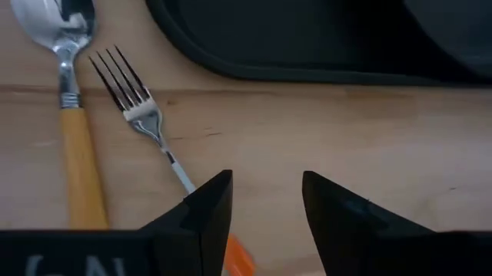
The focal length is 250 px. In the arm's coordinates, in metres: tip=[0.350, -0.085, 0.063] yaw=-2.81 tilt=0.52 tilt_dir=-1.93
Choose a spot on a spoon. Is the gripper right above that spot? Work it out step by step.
Spoon: pixel (73, 115)
Spot straight below the gripper: (229, 171)
Offset right in the image: about -0.091 m
Offset up in the image: about 0.036 m
Image right, in the arm's axes = (cos(yaw), sin(yaw)) = (cos(-2.81), sin(-2.81)) = (-0.946, -0.326)
Image up, in the arm's axes = (-sin(yaw), cos(yaw)) = (0.326, -0.946)
Move = offset right * image right + offset up * image up = -0.091 * (-0.946, -0.326) + 0.036 * (0.326, -0.946) = (0.098, -0.004) m
Goal = tip + move = (0.350, -0.085) + (0.098, -0.004) = (0.448, -0.089) m
Length of the move = sqrt(0.098^2 + (-0.004)^2) = 0.098 m
Lined up (within 0.02 m)? 0.098 >= 0.02, so no
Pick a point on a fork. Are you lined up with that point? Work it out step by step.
Fork: pixel (142, 115)
Spot straight below the gripper: (229, 171)
Offset right in the image: about -0.056 m
Offset up in the image: about 0.037 m
Image right, in the arm's axes = (cos(yaw), sin(yaw)) = (cos(-2.81), sin(-2.81)) = (-0.946, -0.326)
Image up, in the arm's axes = (-sin(yaw), cos(yaw)) = (0.326, -0.946)
Move = offset right * image right + offset up * image up = -0.056 * (-0.946, -0.326) + 0.037 * (0.326, -0.946) = (0.065, -0.017) m
Goal = tip + move = (0.350, -0.085) + (0.065, -0.017) = (0.415, -0.102) m
Length of the move = sqrt(0.065^2 + (-0.017)^2) = 0.067 m
Lined up (within 0.02 m)? 0.067 >= 0.02, so no
